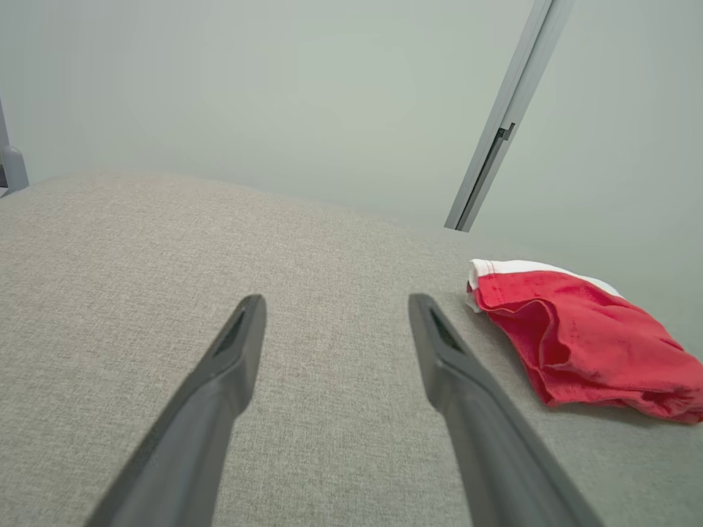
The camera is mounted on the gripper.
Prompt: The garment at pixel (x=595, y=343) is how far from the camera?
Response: 0.243 m.

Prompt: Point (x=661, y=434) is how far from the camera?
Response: 0.253 m.

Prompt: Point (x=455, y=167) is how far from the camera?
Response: 0.790 m.

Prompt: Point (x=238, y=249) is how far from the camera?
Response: 0.329 m.

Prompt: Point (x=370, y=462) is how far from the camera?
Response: 0.191 m.

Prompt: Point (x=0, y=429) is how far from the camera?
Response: 0.161 m.

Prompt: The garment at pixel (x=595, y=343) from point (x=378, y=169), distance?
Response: 0.616 m.

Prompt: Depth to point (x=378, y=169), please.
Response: 0.790 m.

